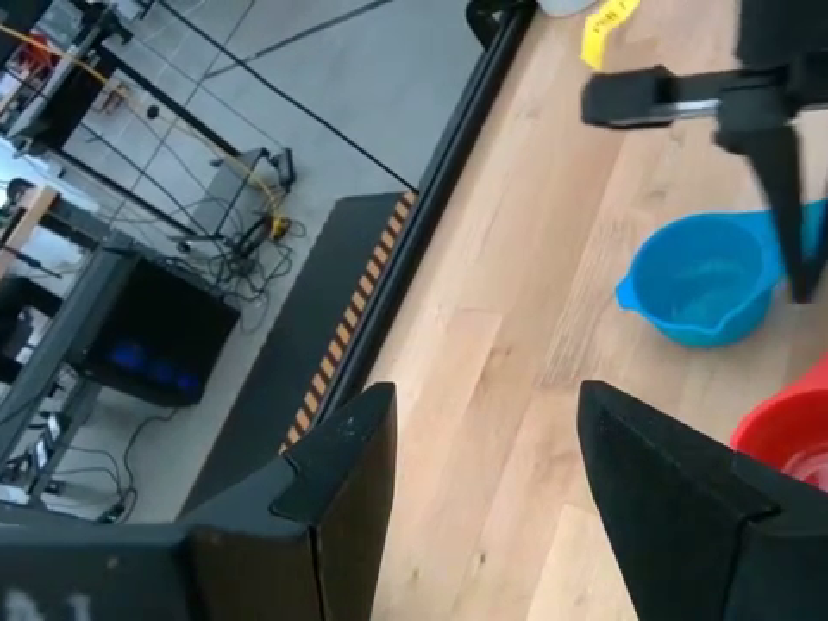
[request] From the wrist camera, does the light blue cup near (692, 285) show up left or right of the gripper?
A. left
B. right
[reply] B. right
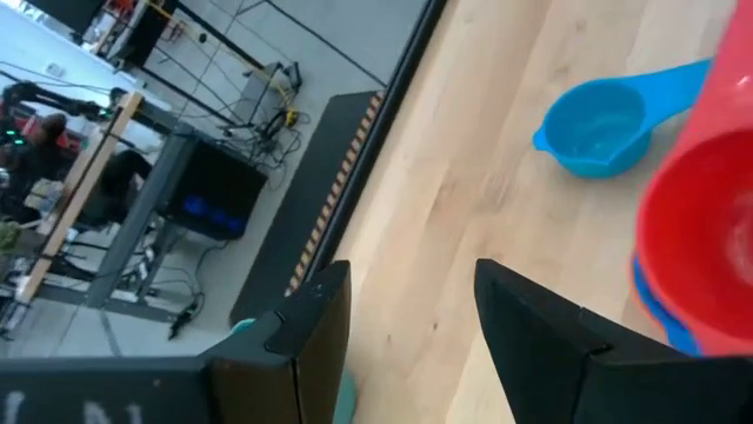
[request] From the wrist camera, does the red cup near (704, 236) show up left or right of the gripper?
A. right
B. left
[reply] A. right
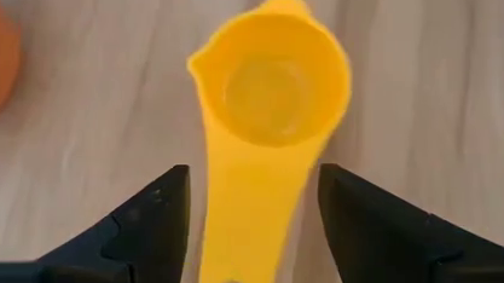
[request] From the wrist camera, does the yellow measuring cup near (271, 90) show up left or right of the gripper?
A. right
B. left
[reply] A. right
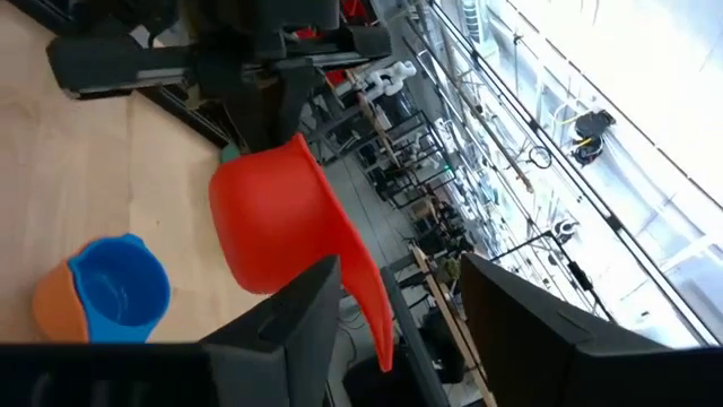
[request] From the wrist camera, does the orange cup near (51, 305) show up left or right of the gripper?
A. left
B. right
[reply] A. left
